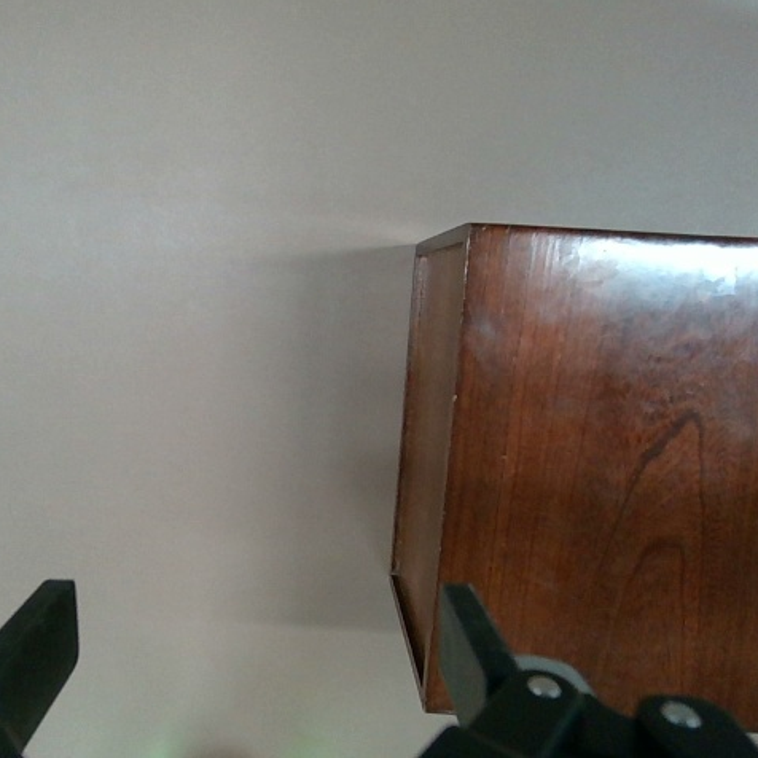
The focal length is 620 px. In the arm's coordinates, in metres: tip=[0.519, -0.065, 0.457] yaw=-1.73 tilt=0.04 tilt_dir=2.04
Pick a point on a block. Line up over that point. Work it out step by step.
Block: at (601, 435)
Where the gripper would land: (302, 392)
Offset right in the picture ~ 0.204 m
Offset up in the picture ~ -0.005 m
Picture right, in the arm's axes = (cos(yaw), sin(yaw)) = (cos(-1.73), sin(-1.73)) = (-0.159, -0.987)
Picture up, in the arm's axes = (-sin(yaw), cos(yaw)) = (0.987, -0.159)
Move = offset right * picture right + offset up * picture up = 0.204 * (-0.159, -0.987) + (-0.005) * (0.987, -0.159) = (-0.037, -0.201) m
New position = tip + move = (0.519, -0.065) + (-0.037, -0.201) = (0.482, -0.266) m
Distance to move = sqrt((-0.037)**2 + (-0.201)**2) = 0.204 m
Lined up before the move (within 0.02 m)? 0.204 >= 0.02, so no
